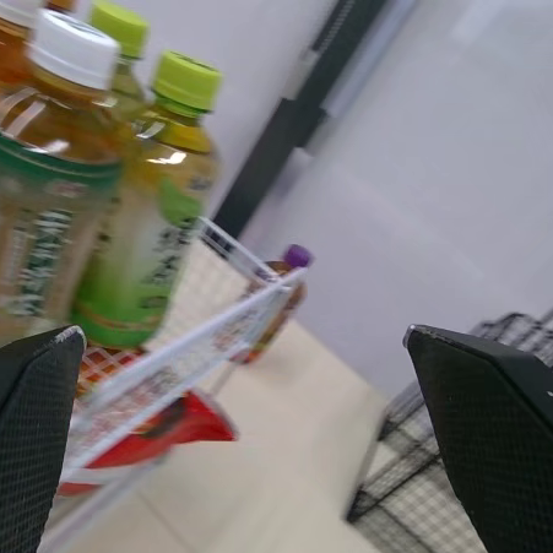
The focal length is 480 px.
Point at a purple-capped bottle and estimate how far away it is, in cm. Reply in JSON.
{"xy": [298, 256], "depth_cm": 50.2}
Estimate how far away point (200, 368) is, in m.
0.311
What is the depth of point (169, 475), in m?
0.398
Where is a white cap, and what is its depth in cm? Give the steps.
Location: (71, 49)
Endpoints: (32, 33), (115, 66)
Size in pixels = sqrt((115 - 32)^2 + (66 - 33)^2) = 89 px
Real size: about 2.9 cm
Depth = focal length * real size / size in pixels = 480 * 2.9 / 89 = 15.6 cm
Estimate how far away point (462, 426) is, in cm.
8.2
